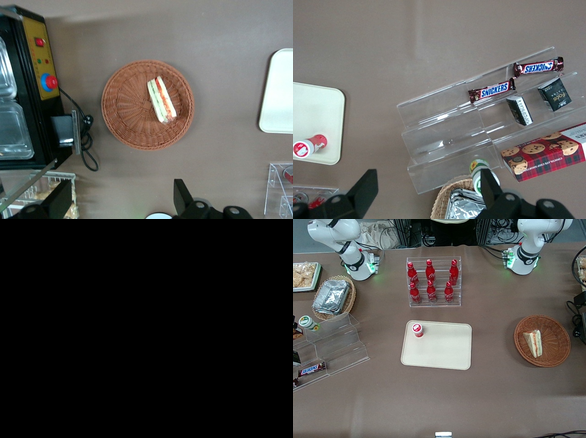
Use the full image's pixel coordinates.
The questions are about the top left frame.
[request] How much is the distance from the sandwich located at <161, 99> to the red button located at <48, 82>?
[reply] 34.8 centimeters
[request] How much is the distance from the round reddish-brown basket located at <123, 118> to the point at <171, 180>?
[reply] 29.6 centimeters
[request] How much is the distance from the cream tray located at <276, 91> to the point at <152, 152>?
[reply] 45.2 centimeters
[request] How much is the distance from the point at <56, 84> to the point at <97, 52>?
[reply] 17.0 centimeters
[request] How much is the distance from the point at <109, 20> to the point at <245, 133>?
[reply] 57.7 centimeters
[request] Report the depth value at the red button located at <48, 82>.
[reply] About 53.9 centimeters.
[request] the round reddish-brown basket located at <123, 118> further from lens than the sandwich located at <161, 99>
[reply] yes
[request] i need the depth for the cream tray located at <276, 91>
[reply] Roughly 55.1 centimeters.
